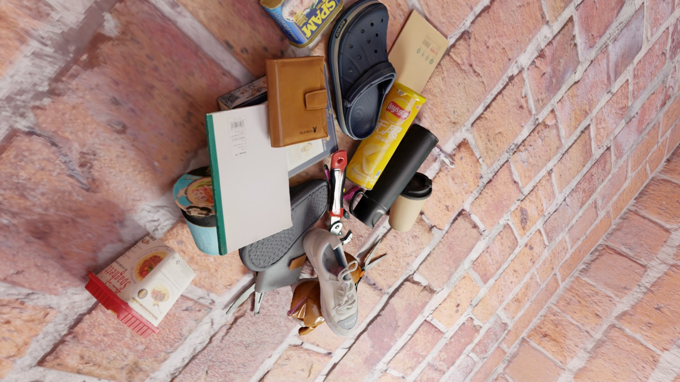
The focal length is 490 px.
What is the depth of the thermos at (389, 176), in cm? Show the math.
Opposite edges: (427, 129), (361, 221)
True size across the view ~ 24.5 cm
Size in the image = sqrt((427 - 361)**2 + (221 - 129)**2) = 113 px
Distance = focal length * true size / size in the image = 490 * 24.5 / 113 = 106.2 cm
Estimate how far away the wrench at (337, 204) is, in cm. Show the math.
Opposite edges: (336, 151), (342, 243)
True size across the view ~ 18.9 cm
Size in the image = sqrt((342 - 336)**2 + (243 - 151)**2) = 92 px
Distance = focal length * true size / size in the image = 490 * 18.9 / 92 = 100.7 cm
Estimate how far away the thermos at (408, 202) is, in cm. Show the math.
Opposite edges: (425, 175), (394, 229)
True size across the view ~ 14.7 cm
Size in the image = sqrt((425 - 394)**2 + (229 - 175)**2) = 62 px
Distance = focal length * true size / size in the image = 490 * 14.7 / 62 = 116.2 cm
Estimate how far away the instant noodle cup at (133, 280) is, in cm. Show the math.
Opposite edges: (88, 273), (157, 332)
True size across the view ~ 14.3 cm
Size in the image = sqrt((157 - 88)**2 + (332 - 273)**2) = 91 px
Distance = focal length * true size / size in the image = 490 * 14.3 / 91 = 77.0 cm
